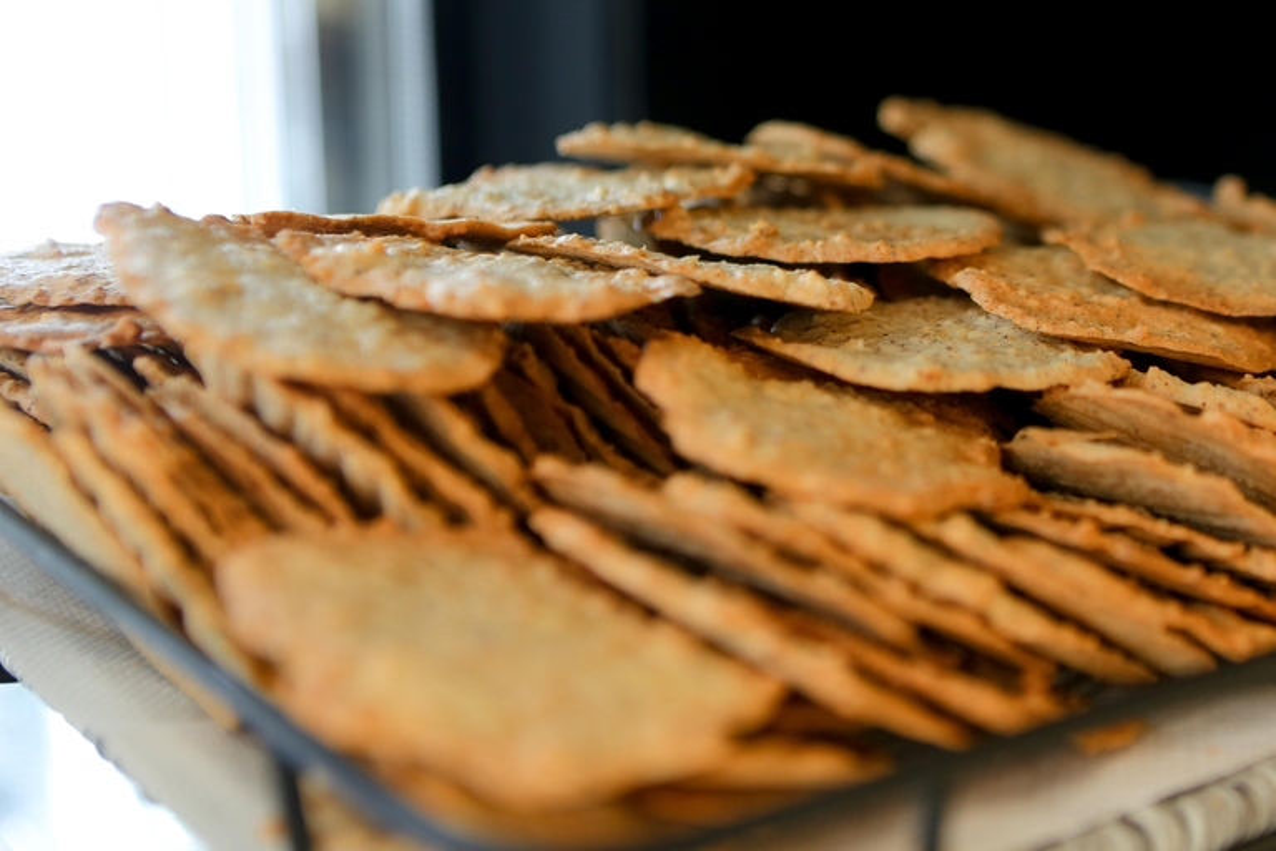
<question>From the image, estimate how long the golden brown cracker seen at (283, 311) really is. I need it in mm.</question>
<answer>65 millimetres.</answer>
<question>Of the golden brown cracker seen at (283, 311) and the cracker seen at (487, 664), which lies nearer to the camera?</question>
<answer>The cracker.</answer>
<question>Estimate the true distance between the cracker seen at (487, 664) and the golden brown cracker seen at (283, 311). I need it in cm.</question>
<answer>7.2 centimetres.</answer>
